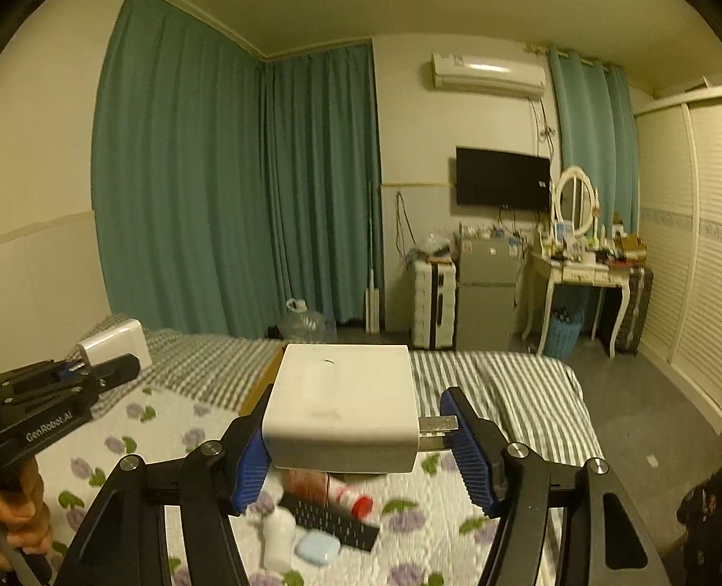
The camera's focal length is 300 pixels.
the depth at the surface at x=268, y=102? 6.7 feet
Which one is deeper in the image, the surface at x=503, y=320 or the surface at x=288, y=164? the surface at x=288, y=164
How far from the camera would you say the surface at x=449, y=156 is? 6.4 feet
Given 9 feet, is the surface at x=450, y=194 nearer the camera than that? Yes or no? yes
